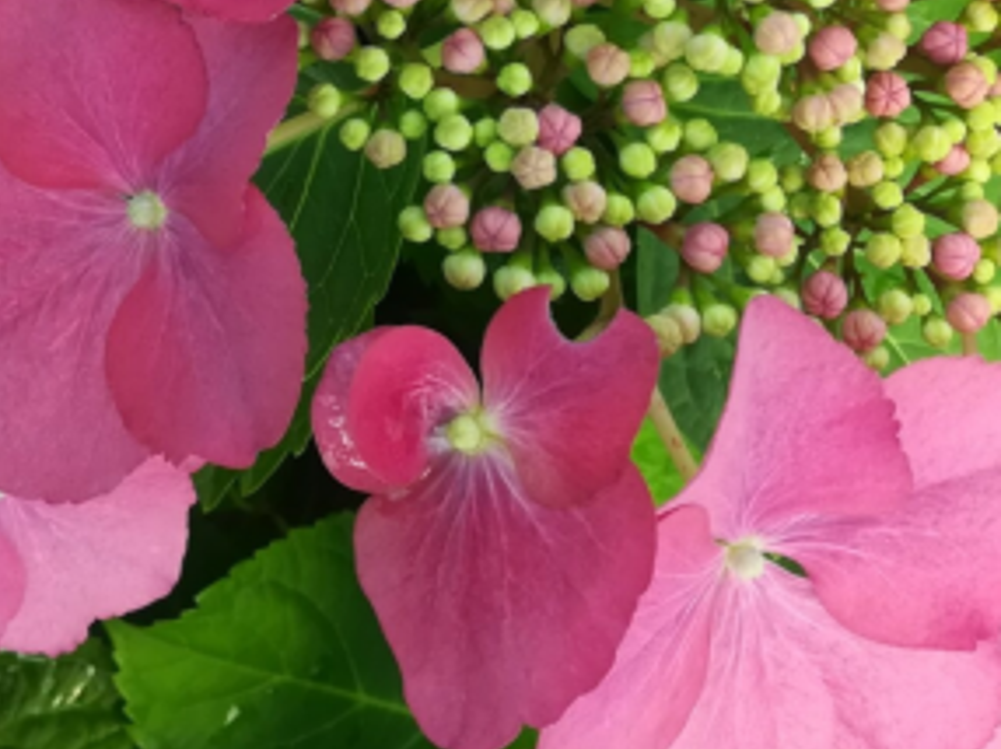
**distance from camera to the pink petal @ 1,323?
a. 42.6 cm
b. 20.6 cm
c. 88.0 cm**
b

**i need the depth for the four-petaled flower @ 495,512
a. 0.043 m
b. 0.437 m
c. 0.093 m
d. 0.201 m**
d

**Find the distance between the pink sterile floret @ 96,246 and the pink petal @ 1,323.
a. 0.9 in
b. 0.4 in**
b

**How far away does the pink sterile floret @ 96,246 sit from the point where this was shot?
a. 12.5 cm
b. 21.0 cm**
b

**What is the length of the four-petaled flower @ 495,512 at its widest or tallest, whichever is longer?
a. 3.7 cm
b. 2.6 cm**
a

